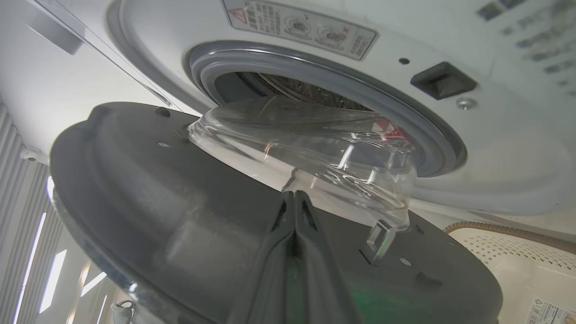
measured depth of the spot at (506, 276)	15.0 inches
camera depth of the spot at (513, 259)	14.1 inches
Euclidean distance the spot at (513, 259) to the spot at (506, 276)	2.0 inches
